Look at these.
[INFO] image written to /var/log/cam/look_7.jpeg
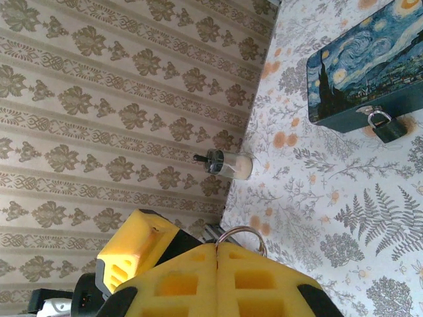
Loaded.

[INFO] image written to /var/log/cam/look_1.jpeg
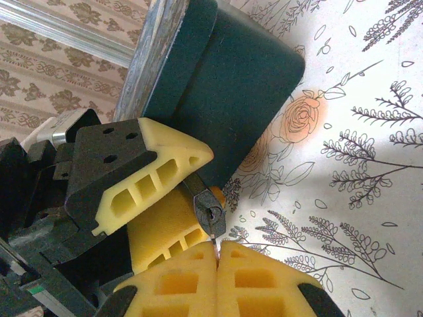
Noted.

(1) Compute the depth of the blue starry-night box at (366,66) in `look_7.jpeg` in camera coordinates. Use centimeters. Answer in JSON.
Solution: {"result_cm": 34.8}
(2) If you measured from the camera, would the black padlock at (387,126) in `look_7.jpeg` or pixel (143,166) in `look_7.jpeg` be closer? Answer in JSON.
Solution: {"result": "black padlock at (387,126) in `look_7.jpeg`"}
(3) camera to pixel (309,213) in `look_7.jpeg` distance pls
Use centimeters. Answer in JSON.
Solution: {"result_cm": 47.3}
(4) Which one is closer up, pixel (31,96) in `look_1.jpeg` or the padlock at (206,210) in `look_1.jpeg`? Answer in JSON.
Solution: {"result": "padlock at (206,210) in `look_1.jpeg`"}
